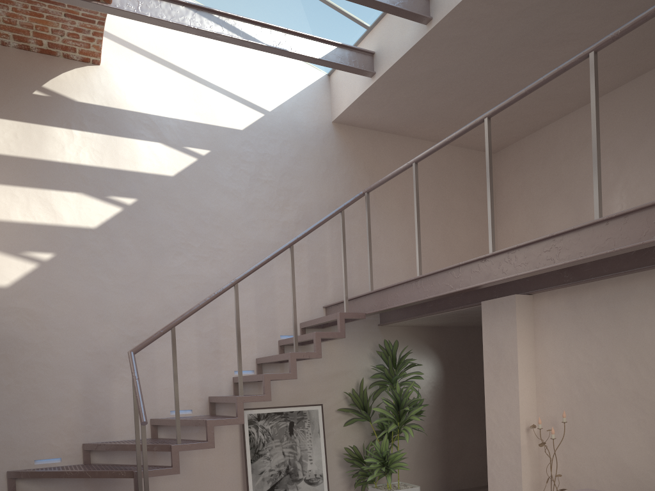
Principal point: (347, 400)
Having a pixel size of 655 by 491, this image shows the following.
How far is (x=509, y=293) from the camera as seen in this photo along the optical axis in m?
4.84

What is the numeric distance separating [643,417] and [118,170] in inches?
192

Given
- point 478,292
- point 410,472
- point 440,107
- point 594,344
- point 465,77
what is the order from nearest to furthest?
1. point 594,344
2. point 478,292
3. point 465,77
4. point 440,107
5. point 410,472

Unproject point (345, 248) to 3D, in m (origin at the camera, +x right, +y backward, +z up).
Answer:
(-0.02, -5.43, 1.42)

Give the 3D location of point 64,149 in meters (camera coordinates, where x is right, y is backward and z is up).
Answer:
(-2.50, -5.13, 2.22)

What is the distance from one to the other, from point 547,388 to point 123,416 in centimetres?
374

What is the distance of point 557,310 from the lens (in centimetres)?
443

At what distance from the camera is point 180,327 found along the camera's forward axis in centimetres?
561

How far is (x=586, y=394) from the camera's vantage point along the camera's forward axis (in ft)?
13.9

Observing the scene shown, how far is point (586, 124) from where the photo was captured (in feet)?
20.4

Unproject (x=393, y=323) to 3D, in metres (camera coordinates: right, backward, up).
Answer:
(0.51, -6.46, 0.85)

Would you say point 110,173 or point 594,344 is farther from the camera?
point 110,173

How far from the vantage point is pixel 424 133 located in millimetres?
6776

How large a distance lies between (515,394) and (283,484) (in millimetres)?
2563

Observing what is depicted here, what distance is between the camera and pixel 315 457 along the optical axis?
6.13 m

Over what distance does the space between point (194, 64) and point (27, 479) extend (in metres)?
4.21

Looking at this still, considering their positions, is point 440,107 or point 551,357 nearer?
point 551,357

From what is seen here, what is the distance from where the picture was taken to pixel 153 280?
549 centimetres

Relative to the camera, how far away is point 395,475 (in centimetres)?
678

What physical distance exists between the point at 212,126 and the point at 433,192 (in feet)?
8.87

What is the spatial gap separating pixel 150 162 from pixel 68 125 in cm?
72

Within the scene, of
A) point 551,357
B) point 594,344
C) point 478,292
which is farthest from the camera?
point 478,292

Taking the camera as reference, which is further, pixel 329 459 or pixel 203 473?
pixel 329 459
